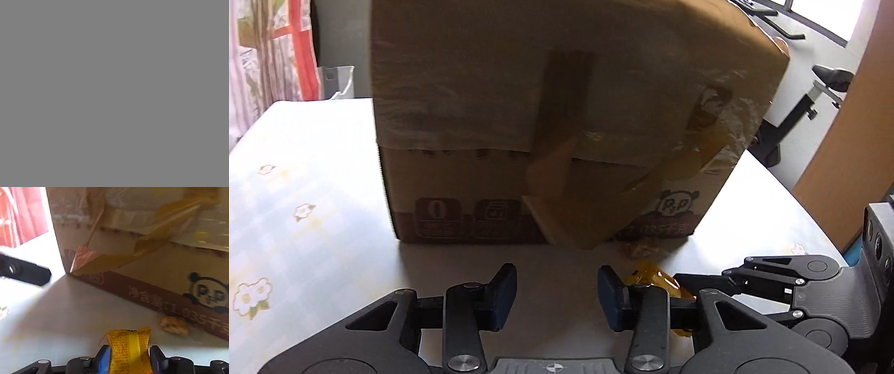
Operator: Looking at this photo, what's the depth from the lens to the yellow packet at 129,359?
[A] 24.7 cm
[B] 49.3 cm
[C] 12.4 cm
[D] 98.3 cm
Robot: C
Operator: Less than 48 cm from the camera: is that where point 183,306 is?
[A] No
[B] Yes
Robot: B
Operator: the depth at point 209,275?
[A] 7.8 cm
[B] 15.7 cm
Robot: B
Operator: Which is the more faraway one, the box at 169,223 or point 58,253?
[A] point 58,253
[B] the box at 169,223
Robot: A
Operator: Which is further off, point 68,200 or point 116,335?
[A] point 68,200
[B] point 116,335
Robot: A
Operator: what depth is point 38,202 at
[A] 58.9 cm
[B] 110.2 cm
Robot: A
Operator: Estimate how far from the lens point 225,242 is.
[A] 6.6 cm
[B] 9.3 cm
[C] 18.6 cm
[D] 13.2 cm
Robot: D
